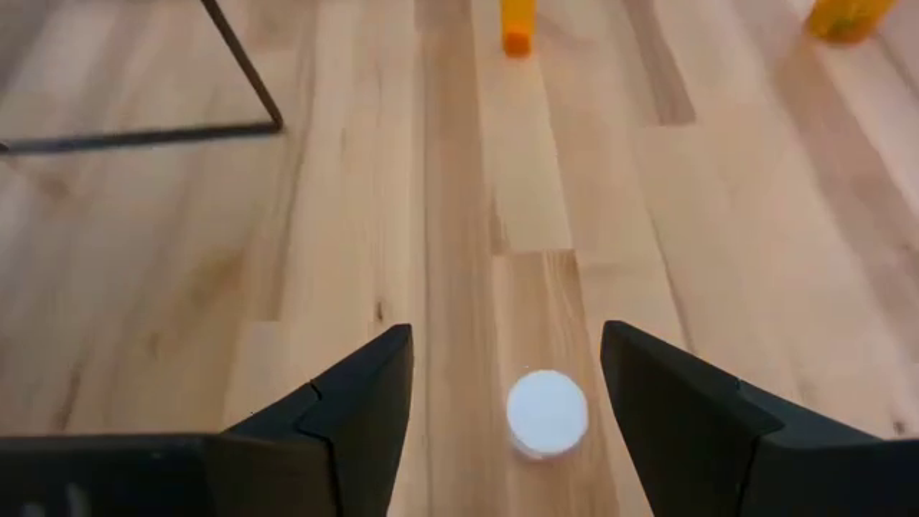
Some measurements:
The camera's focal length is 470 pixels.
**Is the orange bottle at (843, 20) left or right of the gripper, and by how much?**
Roughly 229 mm to the right.

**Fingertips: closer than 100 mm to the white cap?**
Yes

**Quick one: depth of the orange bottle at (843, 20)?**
Maybe 291 mm.

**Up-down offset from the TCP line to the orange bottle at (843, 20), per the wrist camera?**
That's 100 mm up, gripper frame.

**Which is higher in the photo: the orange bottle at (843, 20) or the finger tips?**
The orange bottle at (843, 20) is higher in the photo.

